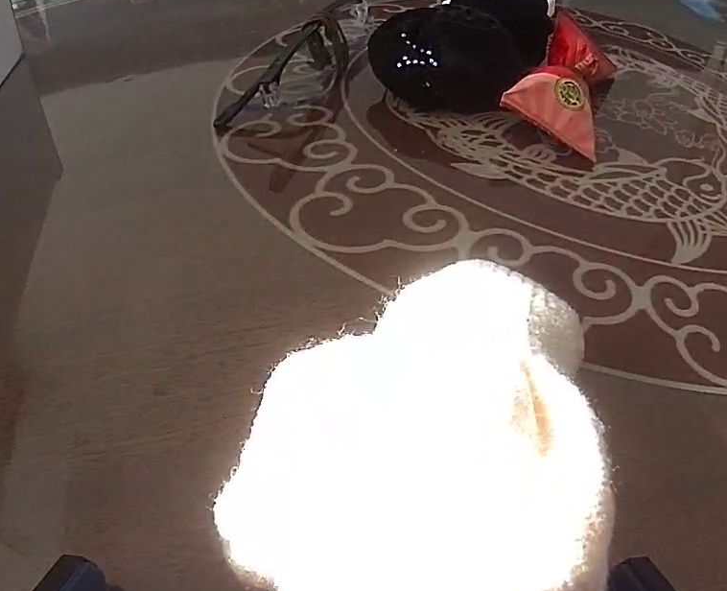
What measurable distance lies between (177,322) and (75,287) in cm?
4.1

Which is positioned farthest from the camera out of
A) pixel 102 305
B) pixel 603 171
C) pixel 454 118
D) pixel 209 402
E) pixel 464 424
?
pixel 454 118

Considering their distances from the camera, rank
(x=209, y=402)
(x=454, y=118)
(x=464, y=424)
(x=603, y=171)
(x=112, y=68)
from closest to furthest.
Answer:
(x=464, y=424) < (x=209, y=402) < (x=603, y=171) < (x=454, y=118) < (x=112, y=68)

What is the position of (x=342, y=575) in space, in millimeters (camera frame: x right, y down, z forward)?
(-3, 35, 68)

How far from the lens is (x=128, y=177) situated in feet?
0.682

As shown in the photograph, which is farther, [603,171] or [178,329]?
[603,171]

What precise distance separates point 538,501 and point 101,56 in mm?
340

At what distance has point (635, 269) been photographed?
0.574ft

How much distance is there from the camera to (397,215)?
7.43 inches

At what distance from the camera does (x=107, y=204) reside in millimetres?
195

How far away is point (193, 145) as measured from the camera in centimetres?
22.2

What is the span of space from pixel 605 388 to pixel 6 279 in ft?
0.606

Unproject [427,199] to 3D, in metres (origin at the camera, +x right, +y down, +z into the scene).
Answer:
(0.021, -0.032, 0.195)

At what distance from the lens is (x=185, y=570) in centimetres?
10.7

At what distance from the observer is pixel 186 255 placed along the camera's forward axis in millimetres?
175

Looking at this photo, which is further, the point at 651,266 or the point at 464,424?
the point at 651,266

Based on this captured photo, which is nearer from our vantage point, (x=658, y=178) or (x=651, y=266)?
(x=651, y=266)

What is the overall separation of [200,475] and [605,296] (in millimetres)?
123

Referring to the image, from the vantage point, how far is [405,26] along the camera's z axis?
0.234 meters

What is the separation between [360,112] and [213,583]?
0.625 ft

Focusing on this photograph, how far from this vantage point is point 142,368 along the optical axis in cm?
14.4

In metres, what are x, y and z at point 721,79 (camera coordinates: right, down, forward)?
(0.228, -0.149, 0.314)

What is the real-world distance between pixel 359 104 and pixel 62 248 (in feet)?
0.437
